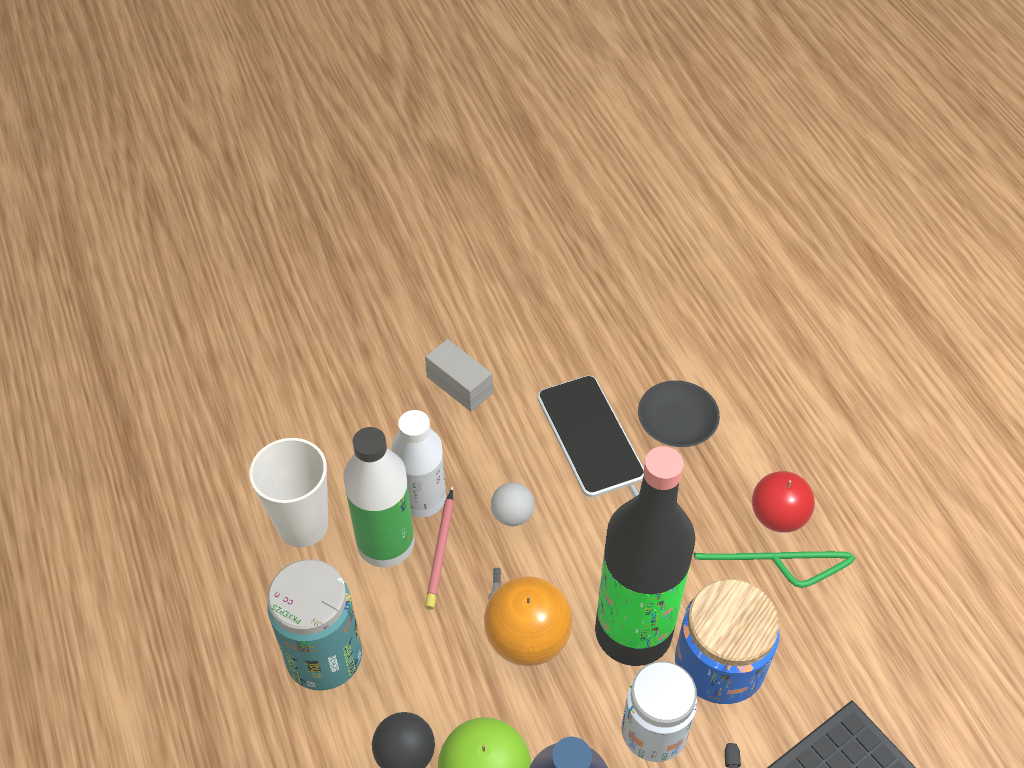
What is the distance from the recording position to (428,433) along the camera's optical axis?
120.7cm

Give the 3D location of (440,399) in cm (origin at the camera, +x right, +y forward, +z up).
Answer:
(-7.9, 138.7, -1.7)

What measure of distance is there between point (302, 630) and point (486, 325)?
1.602 ft

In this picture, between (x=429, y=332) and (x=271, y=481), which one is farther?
(x=429, y=332)

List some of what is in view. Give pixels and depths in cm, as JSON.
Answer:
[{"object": "bowl", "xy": [678, 413], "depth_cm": 137.1}]

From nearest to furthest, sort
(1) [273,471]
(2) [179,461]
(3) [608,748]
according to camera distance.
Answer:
(3) [608,748] → (1) [273,471] → (2) [179,461]

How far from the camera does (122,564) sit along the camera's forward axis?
4.149 ft

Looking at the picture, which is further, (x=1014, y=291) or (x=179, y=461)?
(x=1014, y=291)

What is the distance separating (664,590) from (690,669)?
0.383ft

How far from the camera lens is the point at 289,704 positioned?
1.18 meters

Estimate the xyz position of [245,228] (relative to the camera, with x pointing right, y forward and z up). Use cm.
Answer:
(-32.9, 154.2, 19.2)

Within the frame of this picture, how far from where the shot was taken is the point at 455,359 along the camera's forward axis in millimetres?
1372

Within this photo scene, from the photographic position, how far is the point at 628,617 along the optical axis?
3.682 feet

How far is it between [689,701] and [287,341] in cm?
63.4

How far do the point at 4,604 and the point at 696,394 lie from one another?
749mm

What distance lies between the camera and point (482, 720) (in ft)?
3.61

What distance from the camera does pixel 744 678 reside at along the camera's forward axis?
112.6cm

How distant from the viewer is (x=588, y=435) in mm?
1349
